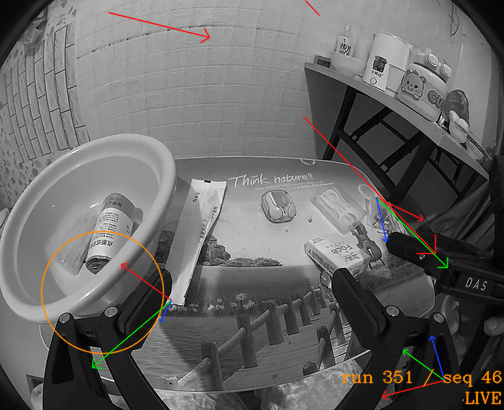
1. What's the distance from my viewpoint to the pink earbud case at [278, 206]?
0.246 m.
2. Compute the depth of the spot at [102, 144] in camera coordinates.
0.207 m.
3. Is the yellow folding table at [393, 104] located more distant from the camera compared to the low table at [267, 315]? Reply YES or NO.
YES.
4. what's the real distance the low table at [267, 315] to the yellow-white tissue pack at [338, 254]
0.098 m.
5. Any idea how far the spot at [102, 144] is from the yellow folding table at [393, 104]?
0.521 m.
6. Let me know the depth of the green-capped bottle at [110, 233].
0.163 m.
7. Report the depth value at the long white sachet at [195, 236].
0.216 m.
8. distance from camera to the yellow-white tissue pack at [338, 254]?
0.189 m.
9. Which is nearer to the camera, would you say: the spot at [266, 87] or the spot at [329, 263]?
The spot at [329, 263].
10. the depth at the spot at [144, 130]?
0.653 m.
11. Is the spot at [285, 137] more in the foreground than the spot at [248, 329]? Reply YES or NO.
NO.
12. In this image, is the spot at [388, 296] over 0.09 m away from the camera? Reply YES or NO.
YES.
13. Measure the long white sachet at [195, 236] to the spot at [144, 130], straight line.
0.679 m.
